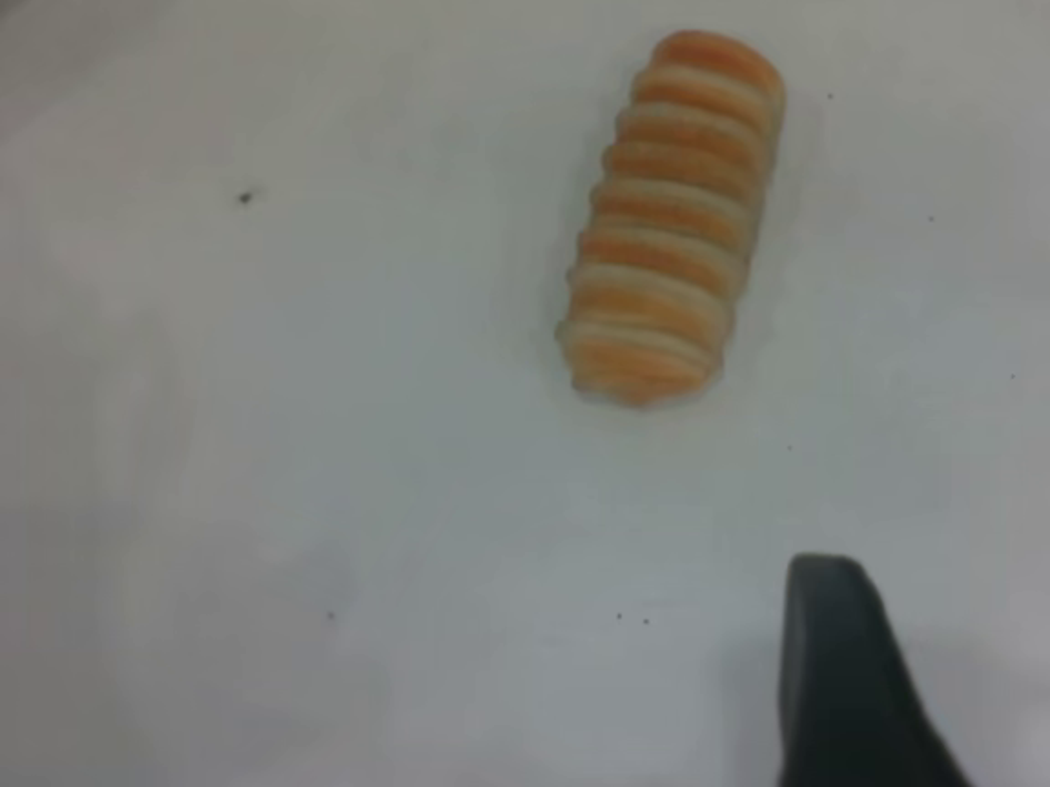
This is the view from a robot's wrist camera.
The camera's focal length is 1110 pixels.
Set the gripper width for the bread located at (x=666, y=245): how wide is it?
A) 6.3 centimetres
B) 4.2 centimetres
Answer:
A
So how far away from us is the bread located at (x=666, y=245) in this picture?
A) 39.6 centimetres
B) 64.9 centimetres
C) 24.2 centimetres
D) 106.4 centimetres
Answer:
A
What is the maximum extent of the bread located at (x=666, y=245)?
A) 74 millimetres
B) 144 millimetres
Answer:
B
